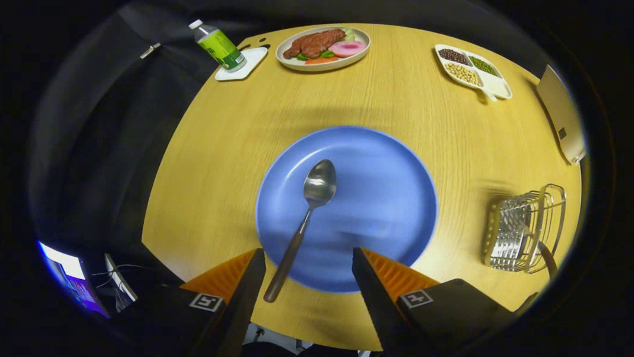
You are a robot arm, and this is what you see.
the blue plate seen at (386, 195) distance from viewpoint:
20.4 centimeters
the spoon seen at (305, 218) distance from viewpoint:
21.3 centimeters
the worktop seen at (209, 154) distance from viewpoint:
30.1 centimeters
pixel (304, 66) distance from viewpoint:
28.9 centimeters
